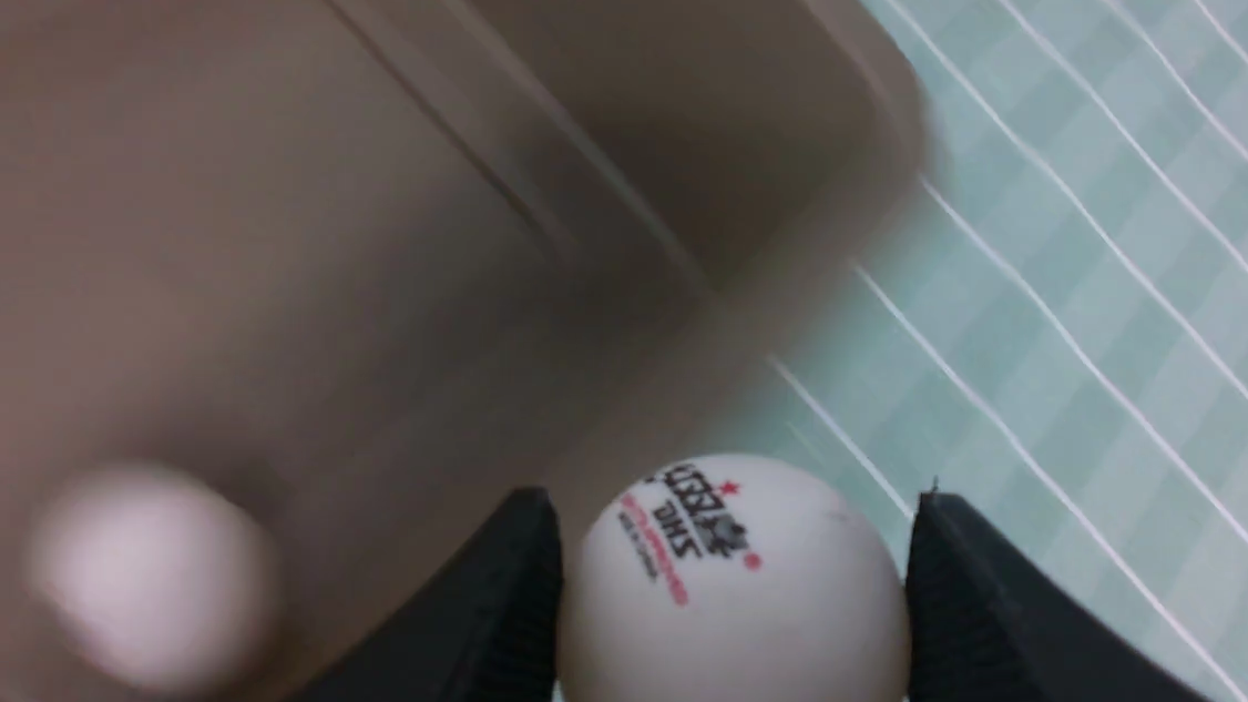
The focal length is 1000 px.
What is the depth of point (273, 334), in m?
0.262
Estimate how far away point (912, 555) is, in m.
0.114
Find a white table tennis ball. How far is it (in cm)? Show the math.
Position in the image: (736, 601)
Endpoints: (568, 580), (899, 580)
Apparent size = 899 - 568 = 331 px
Real size: about 3.6 cm
Distance = focal length * real size / apparent size = 1000 * 3.6 / 331 = 10.9 cm
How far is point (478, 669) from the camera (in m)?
0.080
